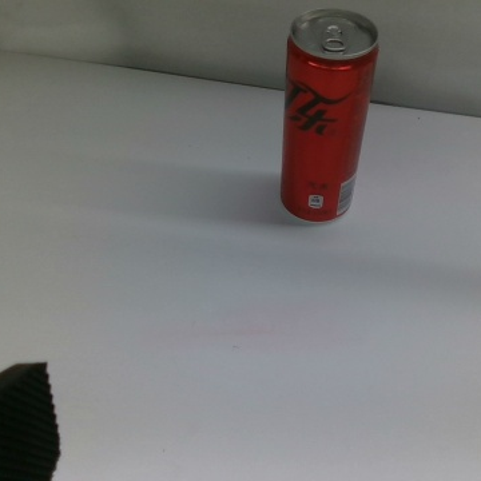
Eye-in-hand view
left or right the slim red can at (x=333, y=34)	right
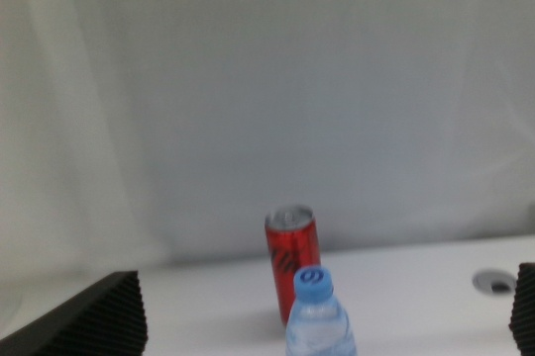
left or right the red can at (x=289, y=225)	left
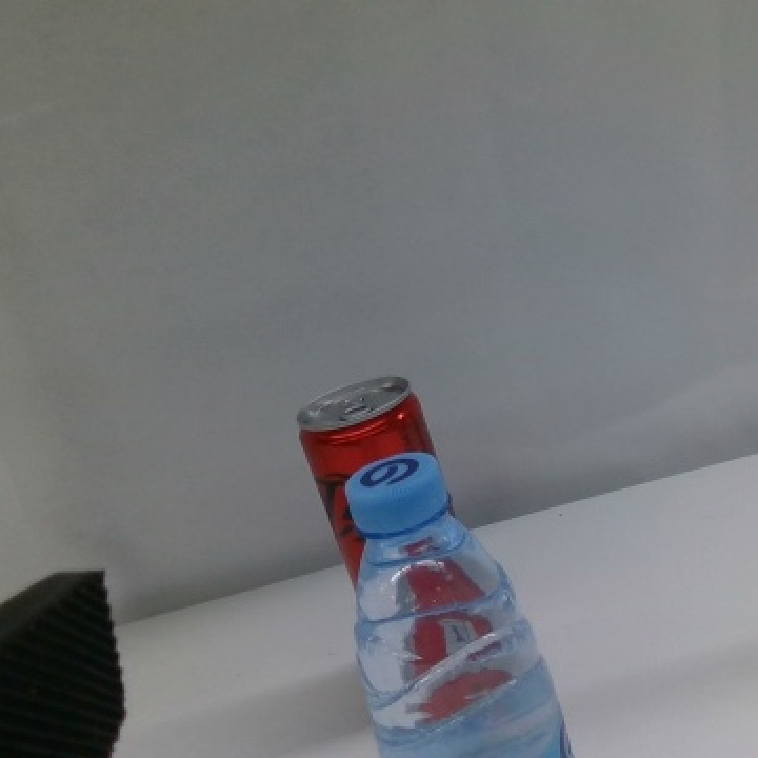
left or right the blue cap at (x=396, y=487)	left
